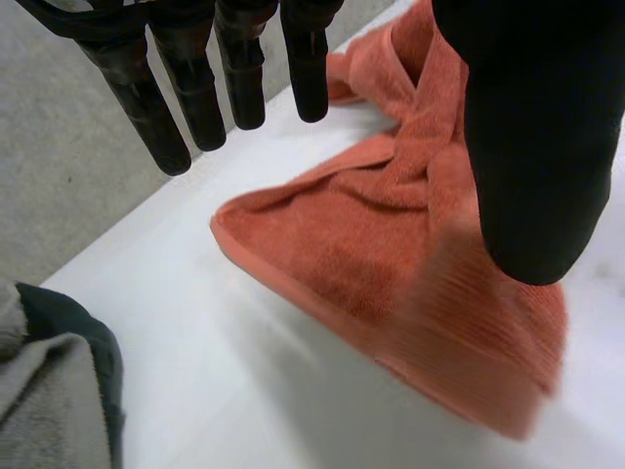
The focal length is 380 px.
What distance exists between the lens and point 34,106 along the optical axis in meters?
0.575

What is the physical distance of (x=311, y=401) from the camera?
0.203 metres

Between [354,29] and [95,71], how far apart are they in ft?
1.737

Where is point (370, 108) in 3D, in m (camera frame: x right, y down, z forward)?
(0.068, -0.154, 0.457)

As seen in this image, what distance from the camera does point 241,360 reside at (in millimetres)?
246

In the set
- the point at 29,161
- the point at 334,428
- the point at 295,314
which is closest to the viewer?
the point at 334,428

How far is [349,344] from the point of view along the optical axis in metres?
0.218

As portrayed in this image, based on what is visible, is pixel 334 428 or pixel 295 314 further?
pixel 295 314

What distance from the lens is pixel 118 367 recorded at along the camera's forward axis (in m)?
0.307

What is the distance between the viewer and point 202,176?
612mm

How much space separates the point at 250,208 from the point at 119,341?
0.553 feet

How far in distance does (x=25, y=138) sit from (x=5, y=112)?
40 millimetres

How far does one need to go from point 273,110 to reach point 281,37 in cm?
17.9

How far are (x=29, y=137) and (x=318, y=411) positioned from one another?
632mm

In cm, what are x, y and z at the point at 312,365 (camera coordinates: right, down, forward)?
(-0.1, 7.4, 22.0)

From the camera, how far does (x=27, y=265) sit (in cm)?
62.6

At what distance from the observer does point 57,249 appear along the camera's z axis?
0.642m

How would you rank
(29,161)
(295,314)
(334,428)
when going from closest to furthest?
(334,428) → (295,314) → (29,161)

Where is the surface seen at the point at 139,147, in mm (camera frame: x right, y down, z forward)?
(-304, -159, 666)

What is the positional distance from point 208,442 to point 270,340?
0.220ft

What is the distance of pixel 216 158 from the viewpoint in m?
0.651

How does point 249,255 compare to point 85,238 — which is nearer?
point 249,255

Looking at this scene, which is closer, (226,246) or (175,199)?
(226,246)
